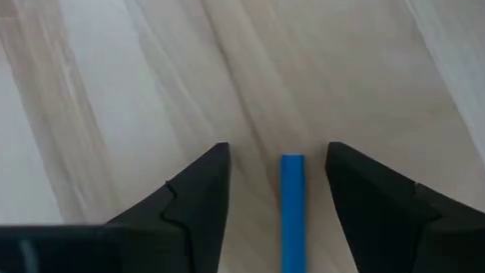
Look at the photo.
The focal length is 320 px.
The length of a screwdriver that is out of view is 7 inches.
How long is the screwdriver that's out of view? The screwdriver is 7 inches long.
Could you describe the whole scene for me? A slim blue stick-like object sits between two black gripper fingers at the bottom of the view. Behind it is a pale surface with a wood-like grain running diagonally. Nothing else appears to be lying on the surface.
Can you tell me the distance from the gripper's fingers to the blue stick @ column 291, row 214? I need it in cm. 1.8 cm.
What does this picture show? It shows a narrow blue object between two black gripper fingers over a light, wood-grained surface.
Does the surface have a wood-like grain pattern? Yes, it has a wood-like grain pattern.
